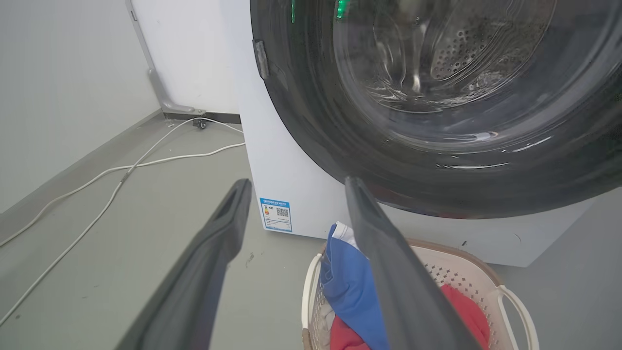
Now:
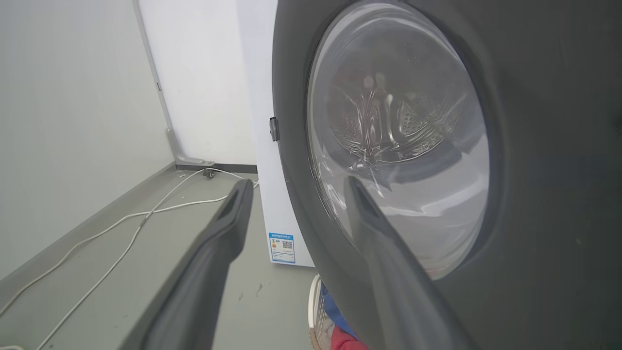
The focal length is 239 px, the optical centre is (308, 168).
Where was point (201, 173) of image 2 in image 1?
[191, 123]
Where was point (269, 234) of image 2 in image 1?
[260, 199]
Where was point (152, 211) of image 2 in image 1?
[136, 164]
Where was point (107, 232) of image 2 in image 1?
[86, 187]
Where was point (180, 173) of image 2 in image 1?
[168, 122]
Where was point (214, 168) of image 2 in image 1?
[205, 117]
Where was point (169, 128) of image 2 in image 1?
[151, 69]
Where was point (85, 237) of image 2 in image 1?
[61, 193]
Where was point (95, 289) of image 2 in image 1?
[69, 252]
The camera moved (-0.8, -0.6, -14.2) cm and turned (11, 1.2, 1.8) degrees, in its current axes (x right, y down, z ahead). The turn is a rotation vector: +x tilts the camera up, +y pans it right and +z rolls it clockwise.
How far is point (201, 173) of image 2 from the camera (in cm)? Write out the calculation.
Same point in image 1: (191, 123)
Lens distortion: small
Without the rotation = (191, 123) rotated by (-11, -1.2, -1.8) degrees = (186, 173)
Parallax in x = 186 - 201 = -15 px
Pixels from centre = 186 - 308 = -122 px
Depth = (focal length * move right - pixels from centre * move ahead) / parallax = (239 * (-0.8) - (-122) * (-14.2)) / (-15) = (-191.2 - 1732.4) / (-15) = -1923.6 / (-15) = 128.2 cm
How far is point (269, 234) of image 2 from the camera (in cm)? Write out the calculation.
Same point in image 1: (260, 199)
Lens distortion: small
Without the rotation = (260, 199) rotated by (-11, -1.2, -1.8) degrees = (254, 249)
Parallax in x = 254 - 269 = -15 px
Pixels from centre = 254 - 308 = -54 px
Depth = (focal length * move right - pixels from centre * move ahead) / parallax = (239 * (-0.8) - (-54) * (-14.2)) / (-15) = (-191.2 - 766.8) / (-15) = -958 / (-15) = 63.9 cm
